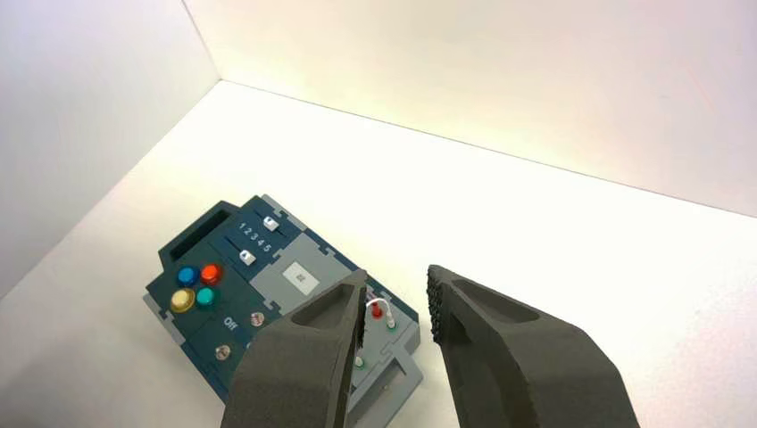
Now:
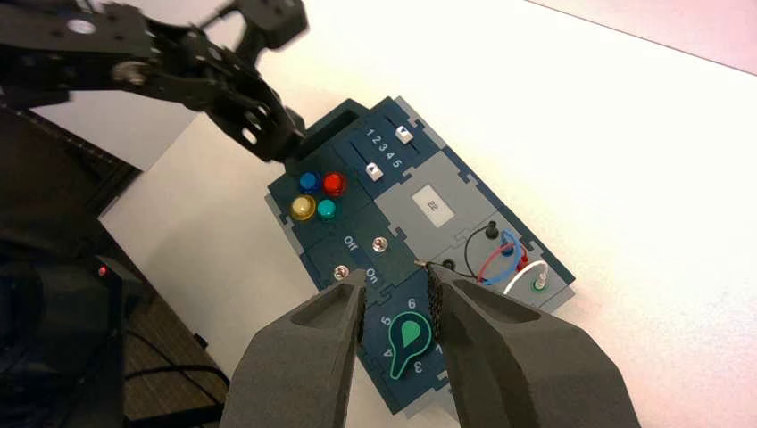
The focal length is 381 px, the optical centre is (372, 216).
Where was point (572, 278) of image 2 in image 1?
[416, 314]
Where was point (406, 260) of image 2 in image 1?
hidden
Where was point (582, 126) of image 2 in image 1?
[413, 201]
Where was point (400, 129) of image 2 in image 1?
[267, 220]
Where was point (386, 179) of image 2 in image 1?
[258, 262]
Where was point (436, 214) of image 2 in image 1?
[303, 284]
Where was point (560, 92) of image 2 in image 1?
[394, 179]
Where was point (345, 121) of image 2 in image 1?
[219, 220]
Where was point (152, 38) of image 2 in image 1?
moved
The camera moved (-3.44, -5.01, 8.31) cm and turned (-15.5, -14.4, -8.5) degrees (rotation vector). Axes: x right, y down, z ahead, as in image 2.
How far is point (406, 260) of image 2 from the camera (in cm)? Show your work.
Same point in image 1: hidden, so can't triangulate
Depth by eye ≈ 41.0 cm
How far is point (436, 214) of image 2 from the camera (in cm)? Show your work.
Same point in image 1: (303, 284)
Lens distortion: small
Without the rotation = (303, 284) rotated by (15.5, 14.4, 8.5) degrees = (399, 176)
Parallax in y = 176 − 214 = -38 px
Pixels from centre = 176 − 216 = -40 px
Depth = (focal length × move down − pixels from centre × move ahead) / parallax = (381 × (-5.01) − (-40) × 8.31) / (-38) = (-1908.81 − (-332.4)) / (-38) = -1576.41 / (-38) = 41.5 cm
